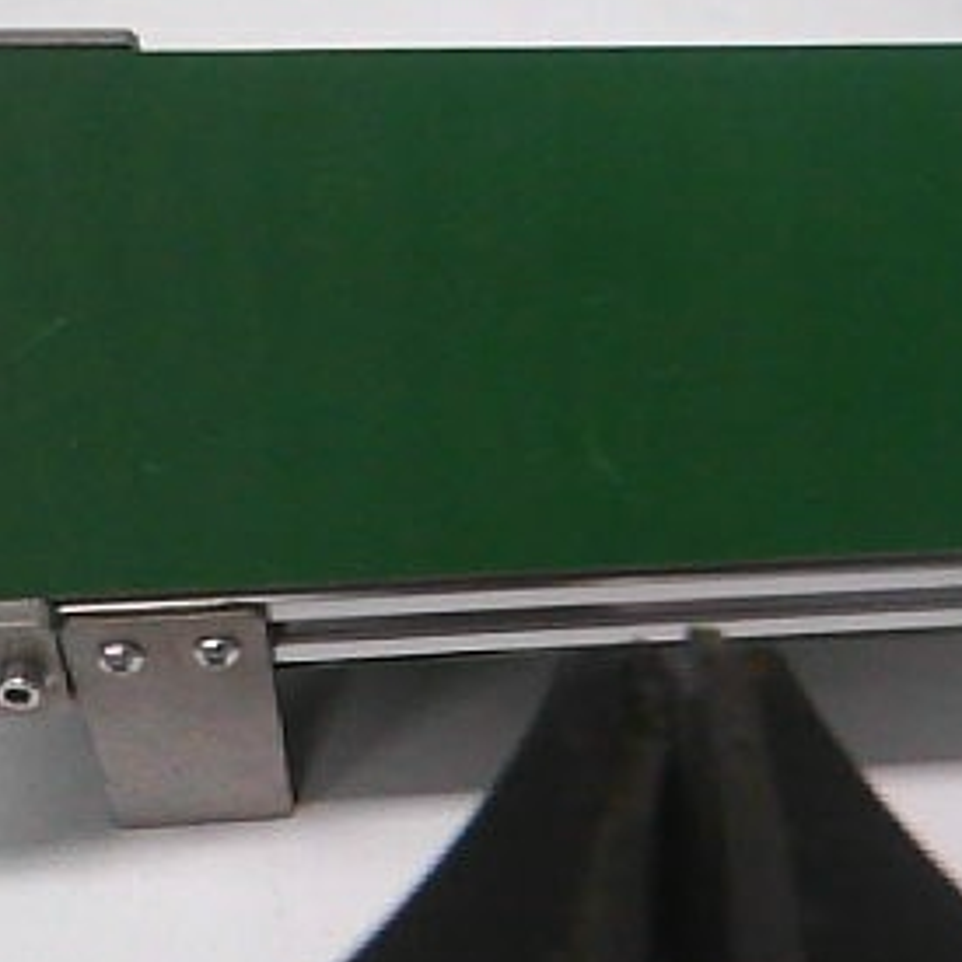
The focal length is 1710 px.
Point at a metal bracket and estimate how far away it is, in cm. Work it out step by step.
Pixel: (169, 683)
Opposite edges: (87, 721), (279, 707)
Apparent size = √((279 − 87)² + (721 − 707)²) = 193 px
True size ≈ 3.3 cm
Distance = focal length × true size / apparent size = 1710 × 3.3 / 193 = 29.2 cm
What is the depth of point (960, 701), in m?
0.368
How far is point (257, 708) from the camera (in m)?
0.308
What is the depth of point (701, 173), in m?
0.372
